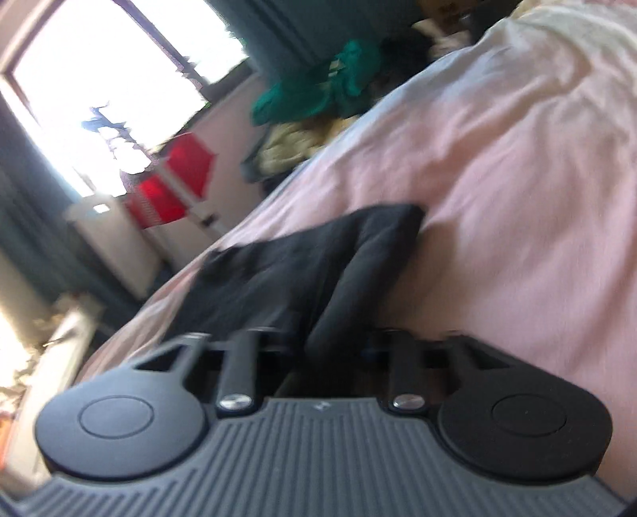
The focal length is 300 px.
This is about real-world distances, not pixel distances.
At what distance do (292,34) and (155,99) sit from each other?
82.9cm

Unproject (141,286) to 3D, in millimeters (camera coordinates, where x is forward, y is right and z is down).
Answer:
(1412, -1009, 211)

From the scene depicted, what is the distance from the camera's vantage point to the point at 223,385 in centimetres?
6.1

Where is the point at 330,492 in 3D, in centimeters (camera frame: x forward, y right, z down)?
(3.5, 0.1, 3.8)

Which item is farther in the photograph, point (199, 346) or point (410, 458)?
point (199, 346)

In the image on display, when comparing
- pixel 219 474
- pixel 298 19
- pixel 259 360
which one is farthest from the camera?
pixel 298 19

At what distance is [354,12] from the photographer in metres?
1.08

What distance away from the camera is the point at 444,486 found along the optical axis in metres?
0.03

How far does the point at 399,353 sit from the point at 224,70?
1668 millimetres

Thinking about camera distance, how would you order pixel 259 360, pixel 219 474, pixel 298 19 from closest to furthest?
pixel 219 474, pixel 259 360, pixel 298 19

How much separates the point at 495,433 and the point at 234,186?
5.021ft

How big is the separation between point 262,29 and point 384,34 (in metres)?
0.58

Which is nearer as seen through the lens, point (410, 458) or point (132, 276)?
point (410, 458)

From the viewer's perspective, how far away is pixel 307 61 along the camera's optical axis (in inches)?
46.11

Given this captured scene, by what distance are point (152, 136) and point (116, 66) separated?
0.55m

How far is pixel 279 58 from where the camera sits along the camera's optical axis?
115.0 centimetres

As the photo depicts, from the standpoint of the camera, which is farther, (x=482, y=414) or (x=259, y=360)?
(x=259, y=360)

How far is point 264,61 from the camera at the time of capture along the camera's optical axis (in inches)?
45.42

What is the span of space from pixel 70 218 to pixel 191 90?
0.99 metres

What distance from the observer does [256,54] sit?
3.738 feet

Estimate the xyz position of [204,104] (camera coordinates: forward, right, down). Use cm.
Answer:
(135.4, -63.7, -76.9)

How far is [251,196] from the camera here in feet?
4.85

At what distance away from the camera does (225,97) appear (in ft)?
4.38
